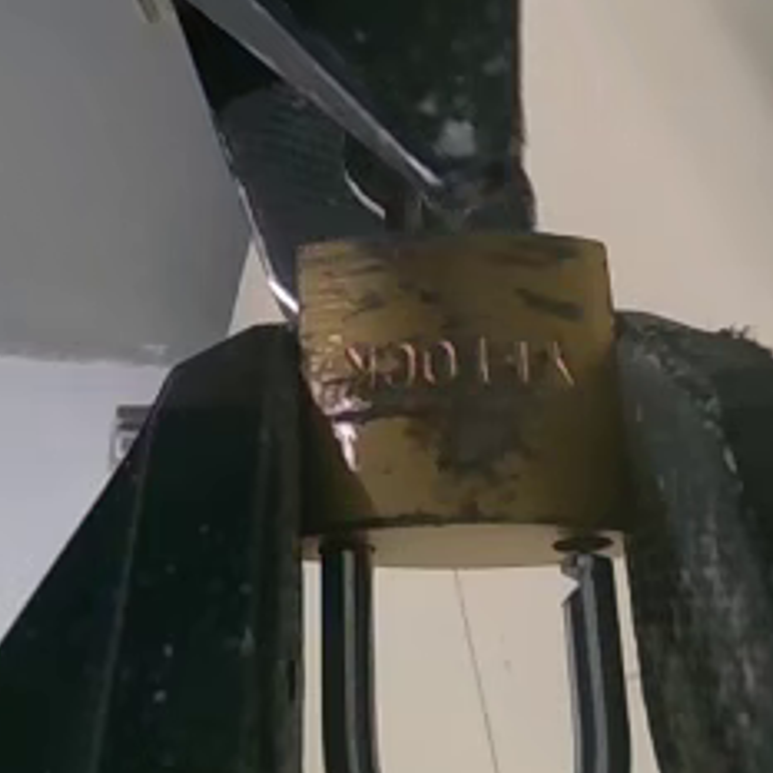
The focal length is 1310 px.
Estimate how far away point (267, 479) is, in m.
0.075
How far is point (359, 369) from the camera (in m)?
0.091
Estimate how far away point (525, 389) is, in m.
0.089
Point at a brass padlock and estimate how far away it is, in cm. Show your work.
Location: (459, 353)
Endpoints: (314, 402), (619, 397)
Apparent size = √((619 − 314)² + (402 − 397)²) = 305 px
Physical size ≈ 2.1 cm
Depth = focal length × physical size ÷ apparent size = 1310 × 2.1 ÷ 305 = 9.0 cm
